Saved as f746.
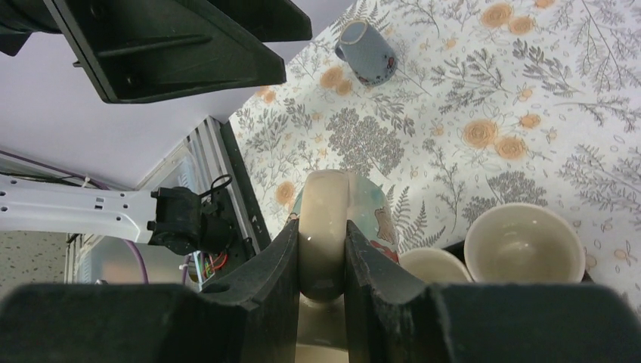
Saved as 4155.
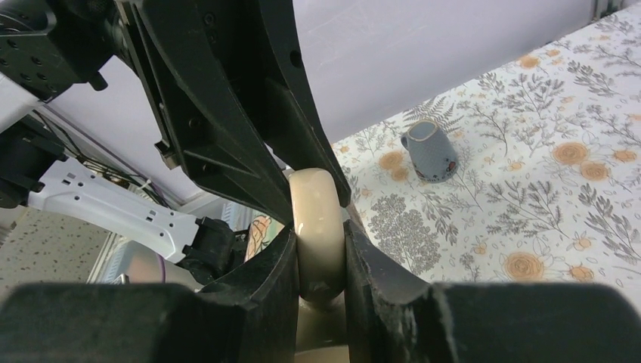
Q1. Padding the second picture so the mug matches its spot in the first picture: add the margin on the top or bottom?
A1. Bottom

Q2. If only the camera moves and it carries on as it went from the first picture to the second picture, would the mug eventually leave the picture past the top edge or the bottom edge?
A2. The bottom edge

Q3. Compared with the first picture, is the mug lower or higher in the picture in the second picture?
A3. Lower

